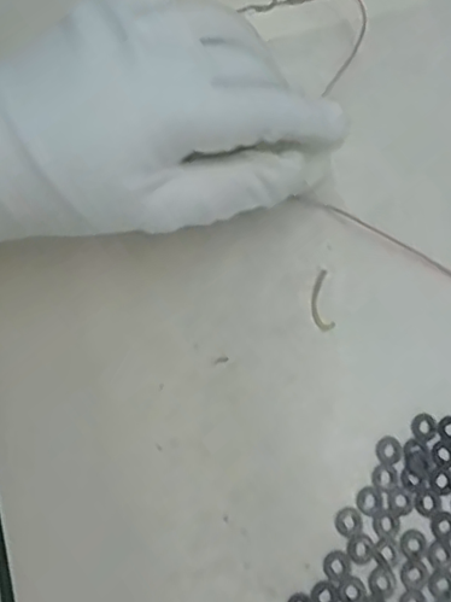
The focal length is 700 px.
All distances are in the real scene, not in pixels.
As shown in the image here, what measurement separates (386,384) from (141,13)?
179 millimetres

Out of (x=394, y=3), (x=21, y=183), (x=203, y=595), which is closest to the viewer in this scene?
(x=21, y=183)

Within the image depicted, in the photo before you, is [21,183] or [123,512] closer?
[21,183]

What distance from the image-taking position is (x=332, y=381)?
0.969 feet

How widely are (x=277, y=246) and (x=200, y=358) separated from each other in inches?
2.31

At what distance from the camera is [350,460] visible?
0.289 metres

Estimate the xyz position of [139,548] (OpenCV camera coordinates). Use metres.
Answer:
(-0.031, 0.090, 0.280)

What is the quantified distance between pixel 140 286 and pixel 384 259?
0.351 ft

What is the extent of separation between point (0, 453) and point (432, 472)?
170 mm

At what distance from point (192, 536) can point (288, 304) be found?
0.097 metres

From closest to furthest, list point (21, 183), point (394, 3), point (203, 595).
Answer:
point (21, 183) < point (203, 595) < point (394, 3)

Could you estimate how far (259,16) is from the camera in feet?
1.095

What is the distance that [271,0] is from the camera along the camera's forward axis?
335 mm

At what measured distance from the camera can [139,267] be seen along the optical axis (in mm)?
302

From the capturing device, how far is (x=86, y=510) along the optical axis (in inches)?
11.15

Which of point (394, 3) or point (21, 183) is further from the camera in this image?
point (394, 3)

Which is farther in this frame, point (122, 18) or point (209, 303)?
point (209, 303)

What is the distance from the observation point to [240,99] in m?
0.256

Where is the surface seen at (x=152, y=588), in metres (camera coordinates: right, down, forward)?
(-0.026, 0.103, 0.276)

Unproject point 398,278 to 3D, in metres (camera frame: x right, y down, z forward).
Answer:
(0.077, -0.011, 0.304)

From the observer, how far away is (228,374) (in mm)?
296

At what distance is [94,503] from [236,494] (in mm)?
55

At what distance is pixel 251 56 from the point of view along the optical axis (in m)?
0.275
